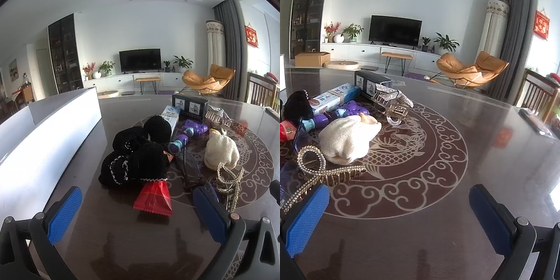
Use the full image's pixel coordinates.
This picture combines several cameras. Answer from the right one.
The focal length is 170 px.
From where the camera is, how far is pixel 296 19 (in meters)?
1.927

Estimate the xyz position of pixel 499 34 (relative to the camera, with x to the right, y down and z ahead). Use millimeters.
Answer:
(1278, -1580, 1990)

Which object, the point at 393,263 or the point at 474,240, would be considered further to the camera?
the point at 474,240

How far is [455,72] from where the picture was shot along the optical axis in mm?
1704

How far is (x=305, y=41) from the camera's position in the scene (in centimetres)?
222.4

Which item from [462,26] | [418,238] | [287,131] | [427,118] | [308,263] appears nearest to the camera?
[308,263]

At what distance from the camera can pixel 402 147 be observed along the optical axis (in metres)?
0.240

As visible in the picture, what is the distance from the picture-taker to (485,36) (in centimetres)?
213.7

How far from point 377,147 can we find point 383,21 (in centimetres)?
283.9

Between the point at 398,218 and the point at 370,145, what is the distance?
0.378ft

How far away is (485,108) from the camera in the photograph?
1.567ft

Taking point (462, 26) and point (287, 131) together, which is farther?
point (462, 26)

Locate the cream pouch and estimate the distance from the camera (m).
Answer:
[346,138], 0.172 m

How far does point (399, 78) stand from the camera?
535mm

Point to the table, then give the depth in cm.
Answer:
(490, 140), 32.0 cm

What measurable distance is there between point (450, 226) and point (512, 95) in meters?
2.456

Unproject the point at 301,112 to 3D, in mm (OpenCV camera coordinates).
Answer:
(-178, -42, 205)

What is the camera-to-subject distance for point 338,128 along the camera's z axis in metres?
0.173

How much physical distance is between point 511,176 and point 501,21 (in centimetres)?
270.6
